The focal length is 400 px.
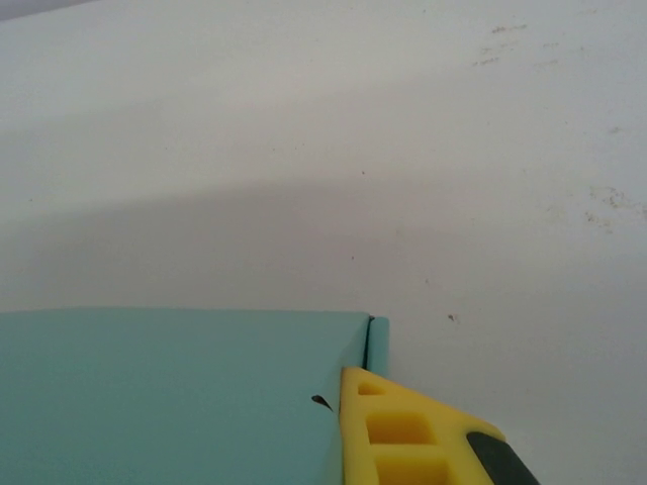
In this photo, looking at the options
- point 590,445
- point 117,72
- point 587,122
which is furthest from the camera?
point 117,72

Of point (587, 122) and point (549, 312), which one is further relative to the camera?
point (587, 122)

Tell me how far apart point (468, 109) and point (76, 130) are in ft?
0.891

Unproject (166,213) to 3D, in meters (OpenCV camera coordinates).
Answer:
(-0.096, -0.017, 0.237)

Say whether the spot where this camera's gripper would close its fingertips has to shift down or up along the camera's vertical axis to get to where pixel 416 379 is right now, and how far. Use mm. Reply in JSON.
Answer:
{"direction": "down", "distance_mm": 24}

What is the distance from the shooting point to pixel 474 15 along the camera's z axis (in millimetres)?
264

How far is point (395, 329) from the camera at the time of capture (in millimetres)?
183

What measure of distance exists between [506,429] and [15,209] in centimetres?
31.4

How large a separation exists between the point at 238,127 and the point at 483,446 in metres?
0.239

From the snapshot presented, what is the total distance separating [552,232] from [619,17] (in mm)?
159

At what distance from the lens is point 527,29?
250 millimetres

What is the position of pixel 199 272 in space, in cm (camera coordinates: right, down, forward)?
(-6.9, 1.7, 21.6)

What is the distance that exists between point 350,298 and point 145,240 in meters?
0.127

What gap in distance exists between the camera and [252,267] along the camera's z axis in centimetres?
21.1

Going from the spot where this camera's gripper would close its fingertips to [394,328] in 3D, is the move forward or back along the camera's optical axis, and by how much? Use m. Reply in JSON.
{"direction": "forward", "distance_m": 0.090}

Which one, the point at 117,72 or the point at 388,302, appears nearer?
the point at 388,302

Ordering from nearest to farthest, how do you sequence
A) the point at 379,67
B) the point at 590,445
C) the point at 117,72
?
the point at 590,445, the point at 379,67, the point at 117,72

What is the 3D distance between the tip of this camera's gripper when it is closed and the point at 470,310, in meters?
0.109

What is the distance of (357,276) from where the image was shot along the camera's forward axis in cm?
19.8

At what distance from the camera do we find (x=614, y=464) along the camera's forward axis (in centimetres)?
14.6

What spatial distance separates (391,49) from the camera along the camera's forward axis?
10.41 inches

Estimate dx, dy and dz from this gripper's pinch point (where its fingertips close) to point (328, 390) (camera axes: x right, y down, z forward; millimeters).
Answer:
(0, -5, -13)

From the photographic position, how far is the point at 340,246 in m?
0.207

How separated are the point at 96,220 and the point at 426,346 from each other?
0.209m

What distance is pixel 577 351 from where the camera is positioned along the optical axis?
16.5 centimetres

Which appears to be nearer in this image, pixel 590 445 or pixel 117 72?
pixel 590 445

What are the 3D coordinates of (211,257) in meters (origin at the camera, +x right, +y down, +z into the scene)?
(-0.063, 0.008, 0.218)
